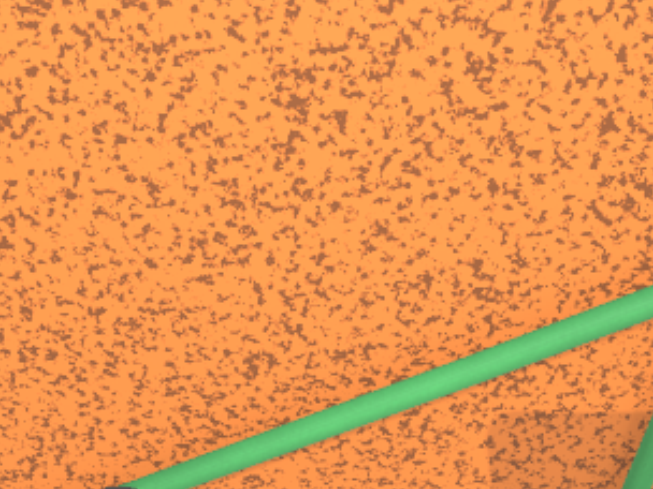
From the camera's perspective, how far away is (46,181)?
140 mm

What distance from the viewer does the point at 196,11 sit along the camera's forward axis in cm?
12.4

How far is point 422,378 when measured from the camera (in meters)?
0.155

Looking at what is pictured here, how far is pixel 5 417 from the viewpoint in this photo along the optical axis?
167mm

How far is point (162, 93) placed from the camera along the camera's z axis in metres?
0.131

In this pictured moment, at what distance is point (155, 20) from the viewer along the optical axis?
0.411ft
